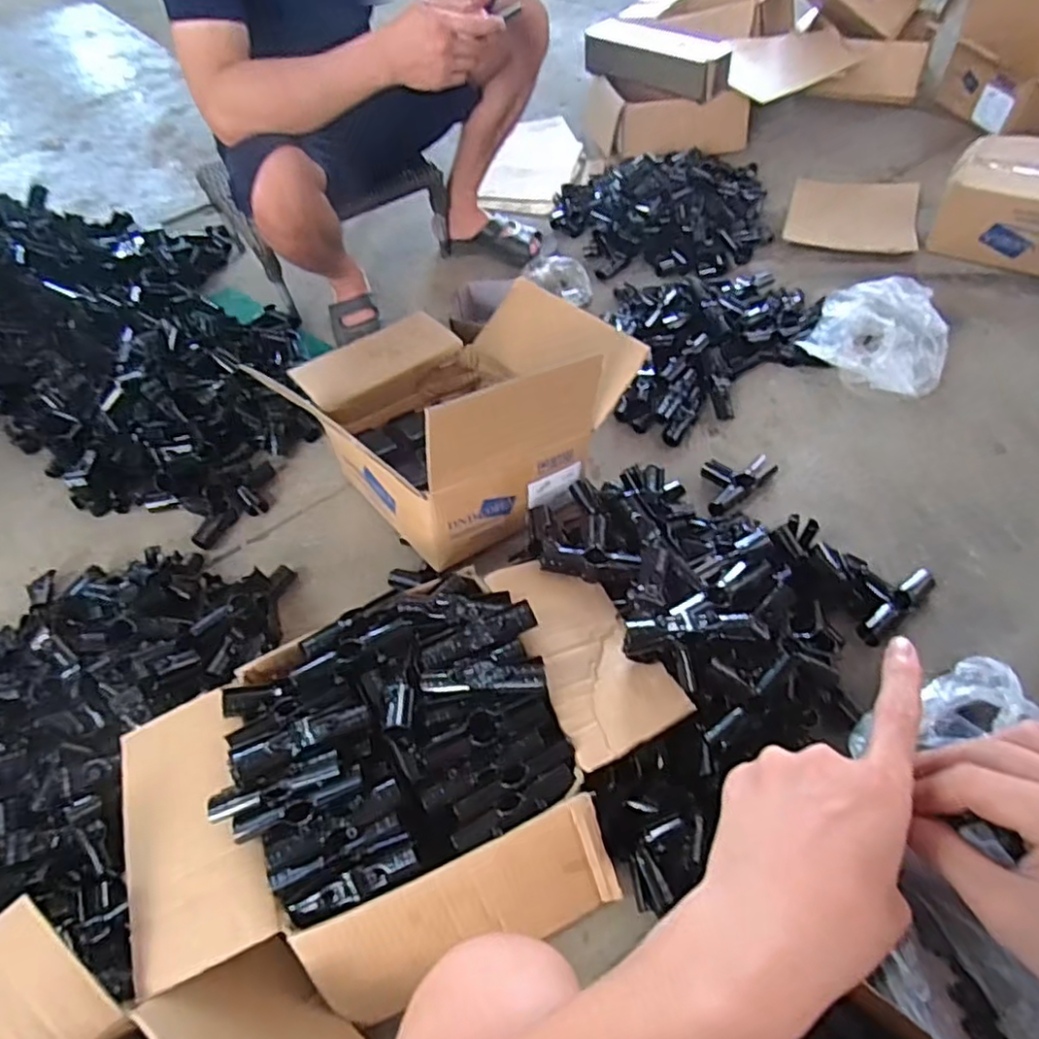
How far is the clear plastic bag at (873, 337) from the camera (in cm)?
114.4
